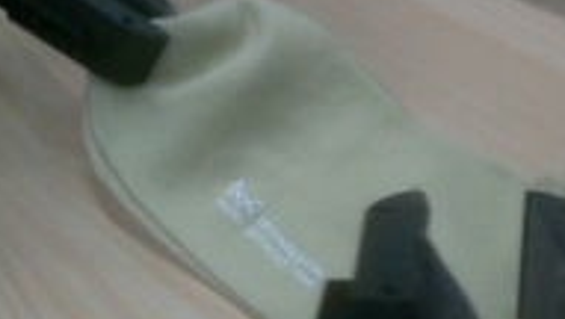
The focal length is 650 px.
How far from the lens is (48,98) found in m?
0.274

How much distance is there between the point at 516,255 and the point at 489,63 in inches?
3.11

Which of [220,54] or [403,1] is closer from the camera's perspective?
[220,54]

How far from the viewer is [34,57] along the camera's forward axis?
0.296 metres

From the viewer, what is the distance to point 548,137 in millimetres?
189

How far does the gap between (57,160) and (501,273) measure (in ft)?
0.531

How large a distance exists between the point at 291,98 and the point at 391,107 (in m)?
0.033

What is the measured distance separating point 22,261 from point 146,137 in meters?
0.054

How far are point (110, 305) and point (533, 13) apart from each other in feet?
0.569

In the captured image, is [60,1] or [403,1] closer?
[60,1]

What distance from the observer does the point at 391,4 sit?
0.254 metres

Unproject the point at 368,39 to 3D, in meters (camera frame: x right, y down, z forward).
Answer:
(0.033, -0.045, 0.243)

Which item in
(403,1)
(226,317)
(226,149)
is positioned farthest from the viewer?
(403,1)

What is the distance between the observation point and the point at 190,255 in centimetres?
19.9

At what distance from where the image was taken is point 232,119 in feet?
0.711

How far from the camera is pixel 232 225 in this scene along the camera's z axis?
20.1 cm

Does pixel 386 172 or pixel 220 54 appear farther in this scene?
pixel 220 54

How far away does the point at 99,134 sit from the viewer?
22.6 centimetres

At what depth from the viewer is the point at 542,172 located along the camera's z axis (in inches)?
7.12

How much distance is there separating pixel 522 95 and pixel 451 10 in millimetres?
54

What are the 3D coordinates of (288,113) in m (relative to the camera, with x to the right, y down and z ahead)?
(0.003, -0.015, 0.218)

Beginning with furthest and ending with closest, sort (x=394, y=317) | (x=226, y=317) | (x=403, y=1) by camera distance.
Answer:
(x=403, y=1), (x=226, y=317), (x=394, y=317)

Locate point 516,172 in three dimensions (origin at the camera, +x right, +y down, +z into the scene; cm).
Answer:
(7.0, 0.4, 18.4)
